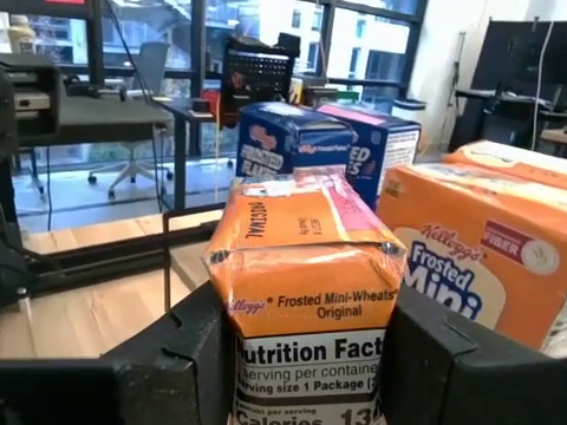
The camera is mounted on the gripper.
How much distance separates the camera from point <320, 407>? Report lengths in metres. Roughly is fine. 0.08 metres
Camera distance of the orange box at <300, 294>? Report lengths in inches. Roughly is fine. 3 inches
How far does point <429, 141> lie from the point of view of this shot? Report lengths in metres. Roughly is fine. 5.03 metres
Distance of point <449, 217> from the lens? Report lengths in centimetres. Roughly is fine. 14 centimetres
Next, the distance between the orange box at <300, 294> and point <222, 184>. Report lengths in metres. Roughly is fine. 3.23 metres
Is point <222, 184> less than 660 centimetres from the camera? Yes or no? yes
